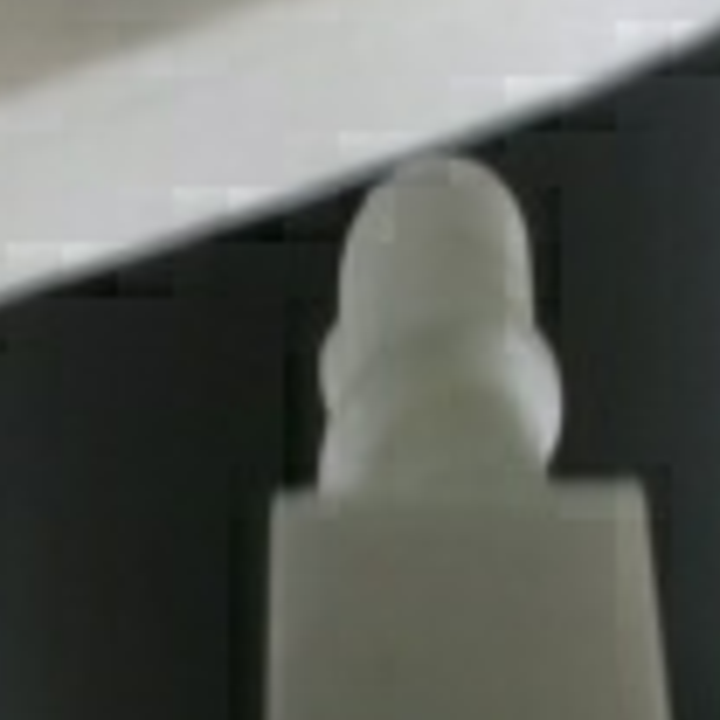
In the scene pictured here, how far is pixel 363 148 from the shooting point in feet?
0.668

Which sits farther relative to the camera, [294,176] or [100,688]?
[100,688]

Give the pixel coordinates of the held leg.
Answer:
(467, 675)

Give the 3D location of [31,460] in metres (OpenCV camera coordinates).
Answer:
(-0.086, 0.015, 0.290)

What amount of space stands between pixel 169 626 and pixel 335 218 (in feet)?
0.368

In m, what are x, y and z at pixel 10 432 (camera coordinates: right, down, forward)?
(-0.089, 0.011, 0.284)

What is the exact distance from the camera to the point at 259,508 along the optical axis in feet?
1.018

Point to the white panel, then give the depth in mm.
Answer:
(245, 17), 190 mm

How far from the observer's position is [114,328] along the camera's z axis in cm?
27.0

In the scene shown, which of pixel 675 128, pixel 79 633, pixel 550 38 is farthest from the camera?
pixel 79 633

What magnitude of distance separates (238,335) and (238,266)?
1.5cm

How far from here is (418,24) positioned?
0.193 m

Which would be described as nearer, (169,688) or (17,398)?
(17,398)

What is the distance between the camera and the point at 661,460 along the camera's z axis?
31.7 centimetres

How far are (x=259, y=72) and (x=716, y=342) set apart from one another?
155mm

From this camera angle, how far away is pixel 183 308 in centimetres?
26.9

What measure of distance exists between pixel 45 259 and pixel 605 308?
144 millimetres

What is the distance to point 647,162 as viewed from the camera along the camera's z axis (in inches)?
10.21

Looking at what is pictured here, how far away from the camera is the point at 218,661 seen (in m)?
0.346
